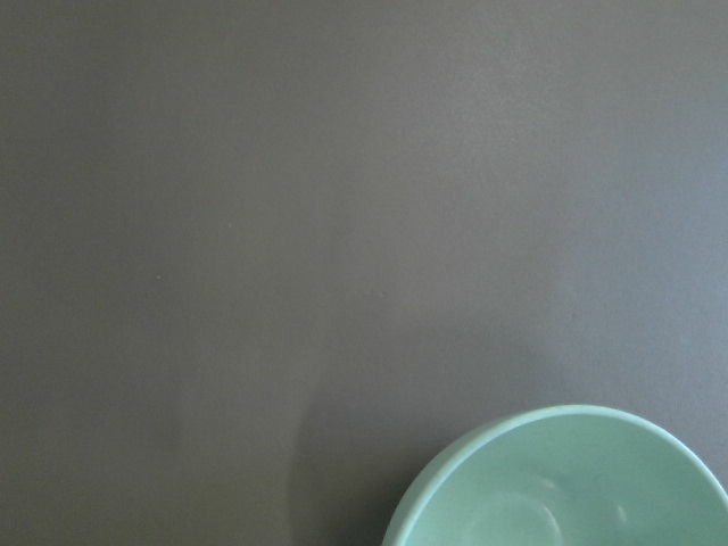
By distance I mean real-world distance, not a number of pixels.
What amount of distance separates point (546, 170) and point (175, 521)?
0.692 ft

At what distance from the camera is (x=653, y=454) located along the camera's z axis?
0.18 m

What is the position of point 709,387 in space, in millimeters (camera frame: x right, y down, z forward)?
(161, 52, 246)

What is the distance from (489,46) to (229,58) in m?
0.12

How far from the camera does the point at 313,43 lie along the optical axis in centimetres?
22.6

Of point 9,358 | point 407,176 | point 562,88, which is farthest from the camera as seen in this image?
point 562,88

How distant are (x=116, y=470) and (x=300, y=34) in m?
0.19

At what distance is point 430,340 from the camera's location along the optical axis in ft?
0.72

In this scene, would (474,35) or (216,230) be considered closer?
(216,230)

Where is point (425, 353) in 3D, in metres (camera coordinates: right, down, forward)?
(0.025, 0.032, 0.219)

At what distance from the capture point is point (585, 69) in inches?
10.01

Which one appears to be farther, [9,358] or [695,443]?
[695,443]

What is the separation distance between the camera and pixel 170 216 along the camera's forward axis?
0.20 m

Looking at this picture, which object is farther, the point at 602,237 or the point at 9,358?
the point at 602,237

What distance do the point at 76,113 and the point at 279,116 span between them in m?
0.08

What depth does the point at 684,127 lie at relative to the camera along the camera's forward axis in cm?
26.2

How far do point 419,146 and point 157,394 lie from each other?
0.15 m

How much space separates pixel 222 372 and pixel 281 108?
0.360ft

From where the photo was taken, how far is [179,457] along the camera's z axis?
194 millimetres

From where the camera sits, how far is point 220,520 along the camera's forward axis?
19.4 cm

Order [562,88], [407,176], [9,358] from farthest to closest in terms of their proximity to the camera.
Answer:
[562,88], [407,176], [9,358]

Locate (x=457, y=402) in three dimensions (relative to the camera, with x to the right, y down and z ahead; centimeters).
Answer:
(3.9, 5.2, 21.9)

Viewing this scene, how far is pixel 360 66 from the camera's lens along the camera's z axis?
23.0 cm
